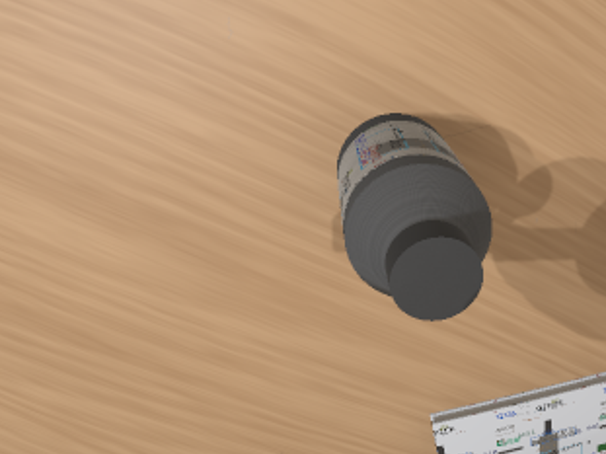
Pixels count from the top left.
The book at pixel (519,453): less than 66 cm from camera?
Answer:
Yes
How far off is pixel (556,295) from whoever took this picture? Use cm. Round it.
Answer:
31 cm
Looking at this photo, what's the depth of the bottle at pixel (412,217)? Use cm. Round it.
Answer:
19 cm
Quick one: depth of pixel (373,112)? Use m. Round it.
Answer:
0.28 m
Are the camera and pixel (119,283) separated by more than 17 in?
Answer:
No
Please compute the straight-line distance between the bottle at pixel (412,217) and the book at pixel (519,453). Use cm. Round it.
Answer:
24 cm
